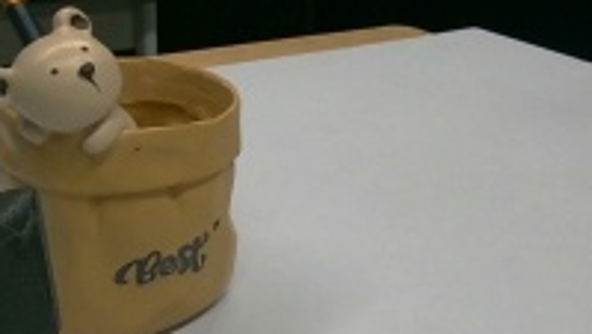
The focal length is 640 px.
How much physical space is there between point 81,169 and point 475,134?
0.306 meters

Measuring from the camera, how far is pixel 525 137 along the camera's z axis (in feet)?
1.420

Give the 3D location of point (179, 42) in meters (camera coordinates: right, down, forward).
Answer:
(-0.416, -0.439, 2.375)

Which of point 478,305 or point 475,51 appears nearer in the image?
point 478,305

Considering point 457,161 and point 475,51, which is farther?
point 475,51

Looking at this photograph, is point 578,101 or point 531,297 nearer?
point 531,297

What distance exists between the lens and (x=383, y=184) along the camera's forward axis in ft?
1.138

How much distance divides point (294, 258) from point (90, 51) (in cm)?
13.4

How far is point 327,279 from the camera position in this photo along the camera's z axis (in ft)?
0.855

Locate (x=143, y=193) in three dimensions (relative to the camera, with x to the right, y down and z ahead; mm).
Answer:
(-44, 8, 189)

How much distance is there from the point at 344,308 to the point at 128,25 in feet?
5.872

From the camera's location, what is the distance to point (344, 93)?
0.478 meters

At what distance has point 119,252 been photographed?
0.193 m

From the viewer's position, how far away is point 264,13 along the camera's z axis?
2.515 m

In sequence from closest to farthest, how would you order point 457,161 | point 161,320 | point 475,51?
point 161,320 < point 457,161 < point 475,51

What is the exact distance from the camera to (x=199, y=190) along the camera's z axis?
203mm

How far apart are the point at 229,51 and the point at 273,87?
158 millimetres

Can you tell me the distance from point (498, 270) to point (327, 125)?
17.1 cm

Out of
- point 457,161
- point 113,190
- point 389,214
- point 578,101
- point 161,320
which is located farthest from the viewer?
point 578,101

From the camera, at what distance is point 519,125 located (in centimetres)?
45.2

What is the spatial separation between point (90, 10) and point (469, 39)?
139.2 cm

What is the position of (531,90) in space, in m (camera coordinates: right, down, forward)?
(0.196, -0.063, 0.537)

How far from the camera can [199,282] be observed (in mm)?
218
